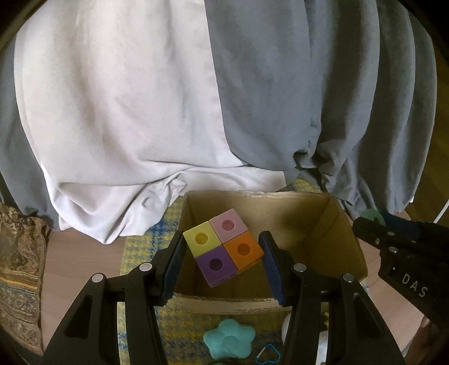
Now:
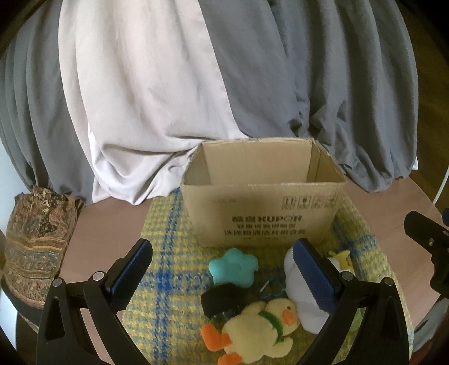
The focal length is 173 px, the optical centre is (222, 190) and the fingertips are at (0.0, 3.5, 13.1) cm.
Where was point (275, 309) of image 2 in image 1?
out of view
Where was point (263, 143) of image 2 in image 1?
[271, 199]
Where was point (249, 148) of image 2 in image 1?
[252, 203]
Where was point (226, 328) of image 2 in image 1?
out of view
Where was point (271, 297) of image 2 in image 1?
[268, 363]
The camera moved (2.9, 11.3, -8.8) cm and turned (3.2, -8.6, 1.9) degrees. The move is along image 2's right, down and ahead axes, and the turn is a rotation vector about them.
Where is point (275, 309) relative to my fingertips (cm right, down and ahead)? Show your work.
Same point in image 1: out of view, so can't triangulate
Estimated depth: about 17.5 cm
Right of the camera: about 6.8 cm
Down from the camera: about 15.2 cm
From the fingertips = (right, down, depth) - fingertips = (6.8, 15.2, 17.5) - (0.0, 3.5, 13.1) = (6.8, 11.7, 4.4) cm
Between the fingers? no
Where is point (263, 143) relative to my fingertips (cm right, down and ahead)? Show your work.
Same point in image 1: (271, 199)
Lens distortion: small
Without the rotation = (271, 199) rotated by (-3.2, 8.6, -1.9) degrees = (301, 207)
Disparity in y = 207 - 143 = 64 px
Pixels from centre = 207 - 190 = 17 px
Depth = (focal length * move down - pixels from centre * move ahead) / disparity = (173 * 11.3 - 17 * (-8.8)) / 64 = (1954.9 - (-149.6)) / 64 = 2104.5 / 64 = 32.9 cm
Right of the camera: about 8.1 cm
Down from the camera: about -9.2 cm
From the fingertips = (right, down, depth) - fingertips = (8.1, -9.2, 32.9) - (0.0, 3.5, 13.1) = (8.1, -12.7, 19.8) cm
Between the fingers? no
